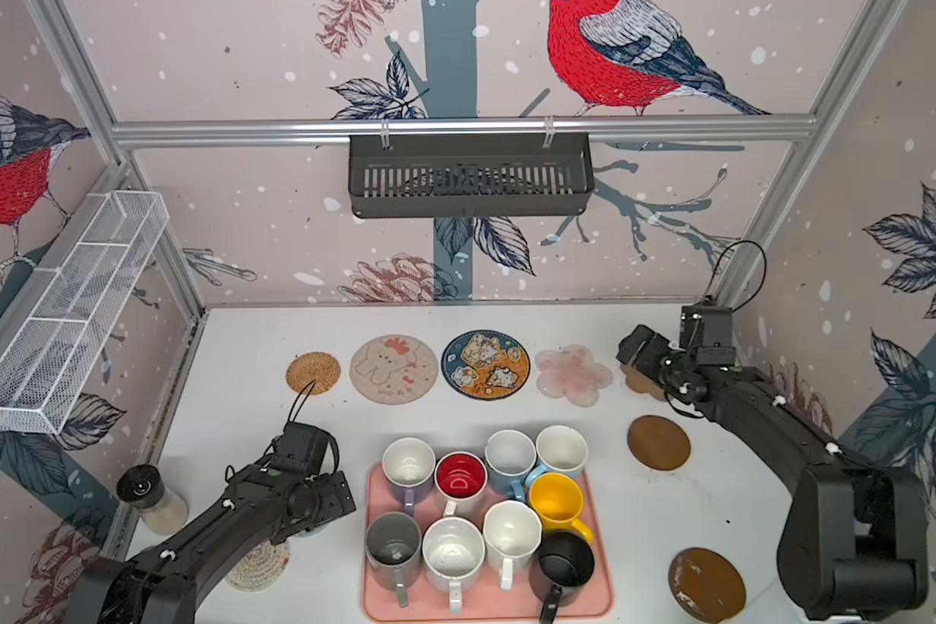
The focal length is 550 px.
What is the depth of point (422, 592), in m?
0.835
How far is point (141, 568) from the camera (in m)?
0.459
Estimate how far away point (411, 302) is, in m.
1.277
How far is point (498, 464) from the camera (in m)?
0.935
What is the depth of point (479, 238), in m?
1.162
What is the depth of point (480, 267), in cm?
121.6
